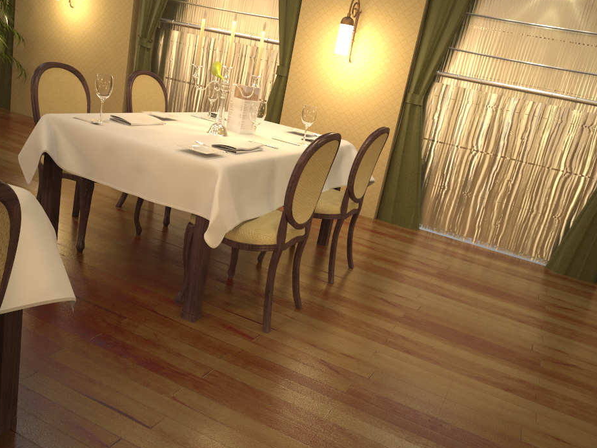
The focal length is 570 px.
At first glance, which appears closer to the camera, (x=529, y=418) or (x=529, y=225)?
(x=529, y=418)

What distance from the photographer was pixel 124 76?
5971 mm

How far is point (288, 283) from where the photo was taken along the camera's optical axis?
10.8 ft

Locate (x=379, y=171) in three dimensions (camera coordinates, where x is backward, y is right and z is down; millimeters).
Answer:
(-5032, 707, -461)

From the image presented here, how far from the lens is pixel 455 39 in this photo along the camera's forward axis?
480cm

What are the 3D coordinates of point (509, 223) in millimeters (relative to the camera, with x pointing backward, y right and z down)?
(-4826, 1771, -8)

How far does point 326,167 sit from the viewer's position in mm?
2756

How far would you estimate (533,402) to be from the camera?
2.53 m

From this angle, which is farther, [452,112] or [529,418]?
[452,112]

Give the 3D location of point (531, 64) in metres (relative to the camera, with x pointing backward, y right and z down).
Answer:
(-4.55, 1.84, -1.26)

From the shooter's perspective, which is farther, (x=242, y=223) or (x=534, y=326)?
(x=534, y=326)

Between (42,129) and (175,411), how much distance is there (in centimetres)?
149

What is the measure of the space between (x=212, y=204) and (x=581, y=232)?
3320 mm

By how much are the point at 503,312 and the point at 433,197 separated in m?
1.72

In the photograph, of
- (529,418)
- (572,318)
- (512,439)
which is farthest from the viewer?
(572,318)

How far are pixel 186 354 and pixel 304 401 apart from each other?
1.74 ft

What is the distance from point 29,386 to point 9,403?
0.83 feet

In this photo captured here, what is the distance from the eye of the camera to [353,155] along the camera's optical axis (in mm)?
3845

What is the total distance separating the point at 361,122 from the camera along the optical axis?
16.5 ft

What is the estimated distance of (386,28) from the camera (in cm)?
478

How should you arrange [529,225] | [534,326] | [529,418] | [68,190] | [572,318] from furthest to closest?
[529,225], [68,190], [572,318], [534,326], [529,418]

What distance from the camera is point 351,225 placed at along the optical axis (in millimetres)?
3650

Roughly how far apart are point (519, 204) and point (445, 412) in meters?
2.90
